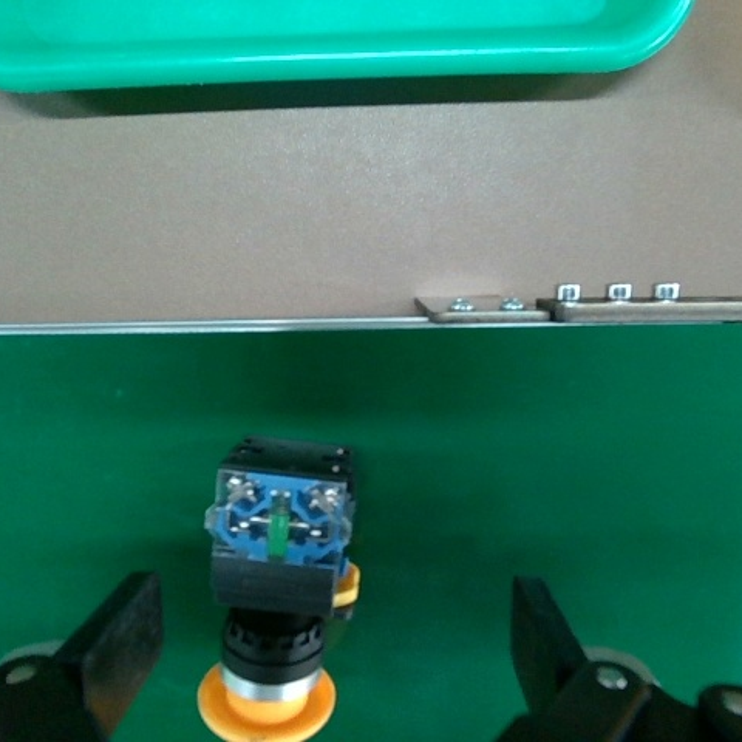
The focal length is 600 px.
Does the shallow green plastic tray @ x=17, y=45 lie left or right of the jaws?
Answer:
left
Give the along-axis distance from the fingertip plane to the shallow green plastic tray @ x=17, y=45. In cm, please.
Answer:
6.3
